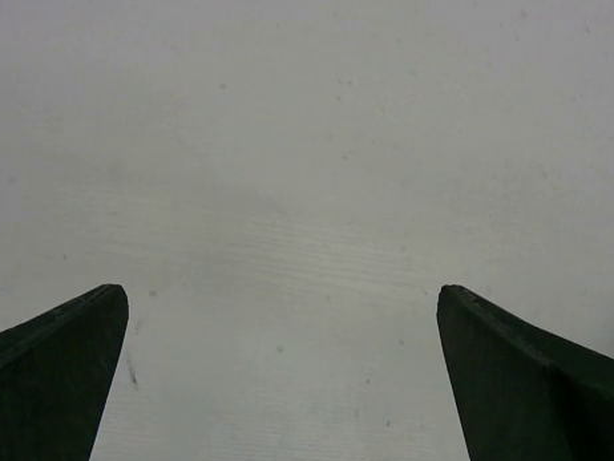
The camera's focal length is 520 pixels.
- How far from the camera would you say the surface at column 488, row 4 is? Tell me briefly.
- Maybe 42.6 cm.
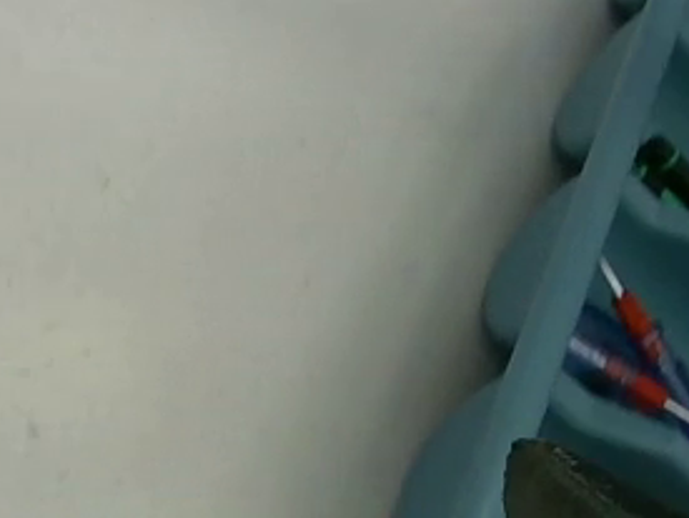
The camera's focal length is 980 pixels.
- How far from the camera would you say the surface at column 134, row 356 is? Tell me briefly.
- Maybe 37.8 cm.
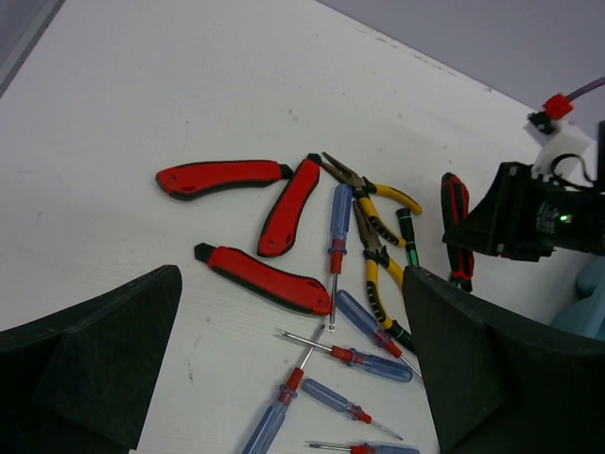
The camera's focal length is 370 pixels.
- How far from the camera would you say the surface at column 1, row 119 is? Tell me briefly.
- Maybe 36.6 cm.
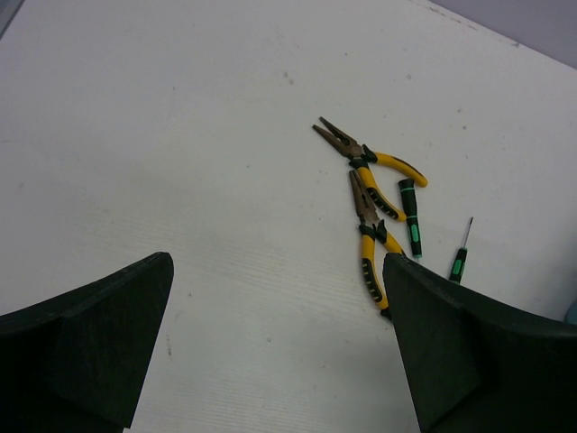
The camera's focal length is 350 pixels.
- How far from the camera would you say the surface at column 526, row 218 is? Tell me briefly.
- Maybe 48.9 cm.
